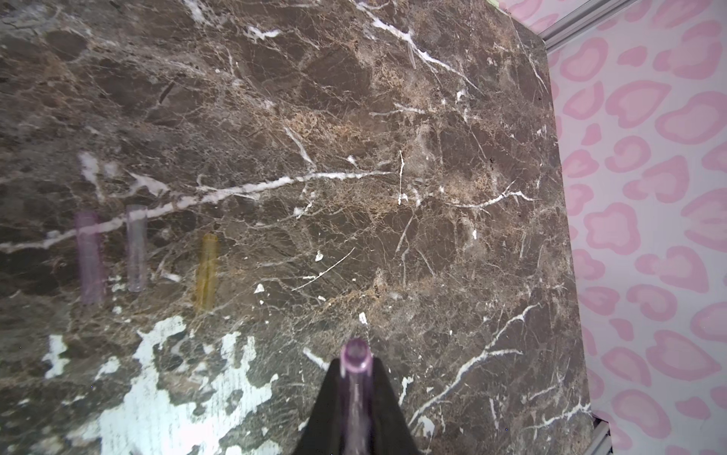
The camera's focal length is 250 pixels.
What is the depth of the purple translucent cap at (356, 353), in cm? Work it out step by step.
Real size ≈ 1.1 cm
Opposite edges: (355, 373), (358, 338)
Apparent size = √((358 − 355)² + (373 − 338)²) = 35 px
Depth = focal length × real size / apparent size = 250 × 1.1 / 35 = 7.9 cm
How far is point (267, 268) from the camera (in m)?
0.193
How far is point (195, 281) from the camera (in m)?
0.169
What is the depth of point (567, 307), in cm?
44.8
